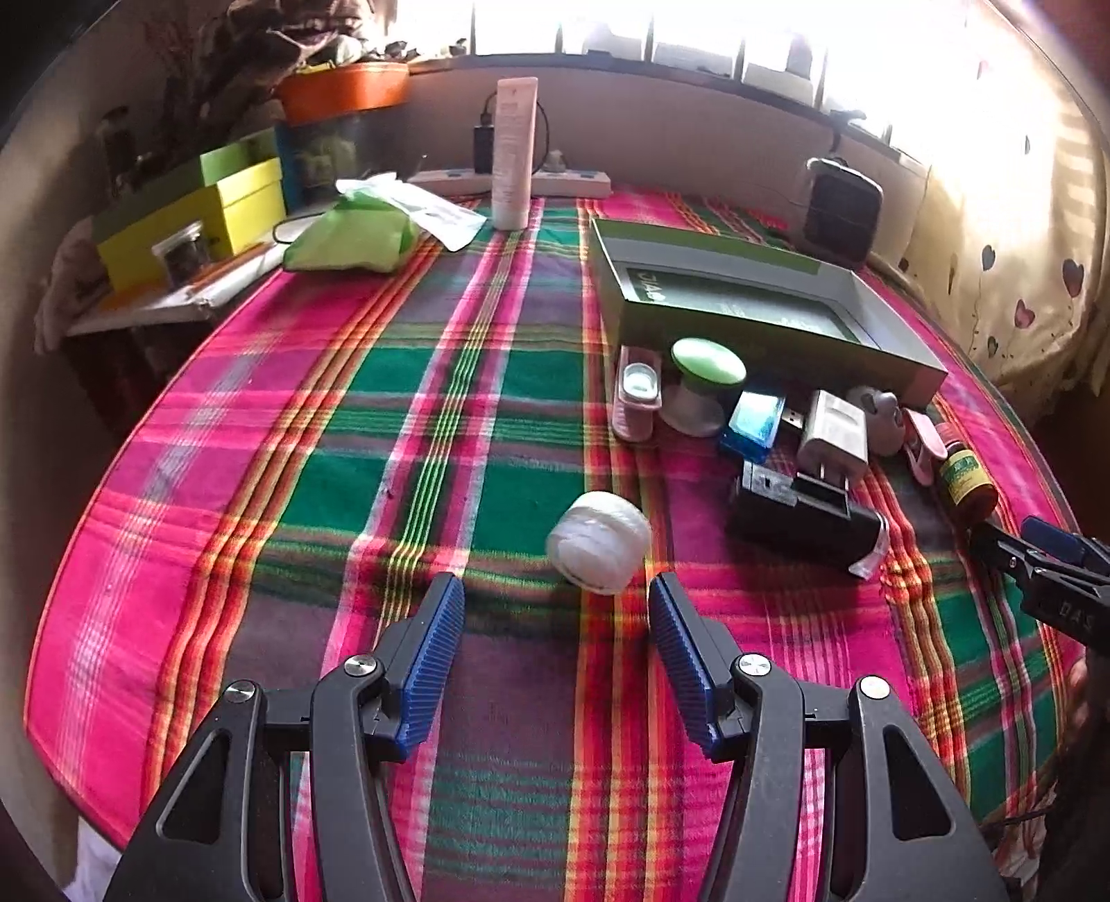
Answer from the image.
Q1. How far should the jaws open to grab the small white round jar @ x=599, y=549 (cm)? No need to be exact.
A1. About 3 cm

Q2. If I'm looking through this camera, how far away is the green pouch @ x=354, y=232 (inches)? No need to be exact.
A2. About 10 in

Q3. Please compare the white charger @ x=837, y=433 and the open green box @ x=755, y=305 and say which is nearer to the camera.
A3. The white charger

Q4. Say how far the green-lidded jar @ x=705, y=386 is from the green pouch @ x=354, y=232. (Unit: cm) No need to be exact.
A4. About 25 cm

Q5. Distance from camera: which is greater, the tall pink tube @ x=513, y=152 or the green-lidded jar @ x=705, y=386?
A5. The tall pink tube

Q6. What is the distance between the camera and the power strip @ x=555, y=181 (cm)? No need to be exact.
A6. About 44 cm

